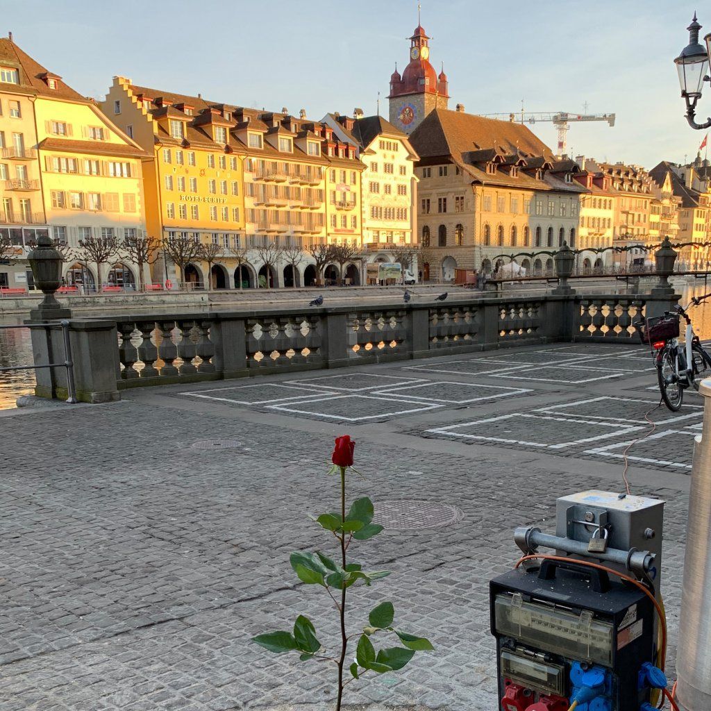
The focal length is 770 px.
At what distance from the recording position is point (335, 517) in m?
2.31

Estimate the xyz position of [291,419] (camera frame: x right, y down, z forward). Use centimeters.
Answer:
(-84, 84, 1011)

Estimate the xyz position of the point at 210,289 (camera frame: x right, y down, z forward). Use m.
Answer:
(-12.61, -5.78, 67.00)

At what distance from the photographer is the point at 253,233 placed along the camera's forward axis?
74.3 m

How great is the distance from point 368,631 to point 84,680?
1.81m

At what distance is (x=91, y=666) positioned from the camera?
140 inches

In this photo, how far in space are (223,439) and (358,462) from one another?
6.33ft

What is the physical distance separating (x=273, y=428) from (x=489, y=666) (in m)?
6.18

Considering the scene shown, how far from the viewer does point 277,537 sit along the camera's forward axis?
210 inches

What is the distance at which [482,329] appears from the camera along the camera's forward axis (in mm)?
19078

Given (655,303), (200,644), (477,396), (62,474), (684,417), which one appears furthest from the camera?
(655,303)

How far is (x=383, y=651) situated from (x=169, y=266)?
2594 inches

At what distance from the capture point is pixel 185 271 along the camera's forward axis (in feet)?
225

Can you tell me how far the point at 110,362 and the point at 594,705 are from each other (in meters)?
10.2

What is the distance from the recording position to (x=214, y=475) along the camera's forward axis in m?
7.10

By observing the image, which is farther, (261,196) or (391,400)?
(261,196)

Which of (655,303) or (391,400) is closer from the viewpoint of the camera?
(391,400)

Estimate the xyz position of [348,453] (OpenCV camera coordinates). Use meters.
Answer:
(-0.02, 0.28, 2.25)

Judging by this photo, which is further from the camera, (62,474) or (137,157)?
(137,157)

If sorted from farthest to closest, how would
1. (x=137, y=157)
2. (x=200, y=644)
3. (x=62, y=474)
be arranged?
(x=137, y=157) > (x=62, y=474) > (x=200, y=644)

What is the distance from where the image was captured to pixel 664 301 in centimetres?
1944

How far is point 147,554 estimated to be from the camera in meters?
5.06

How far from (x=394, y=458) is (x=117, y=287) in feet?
193
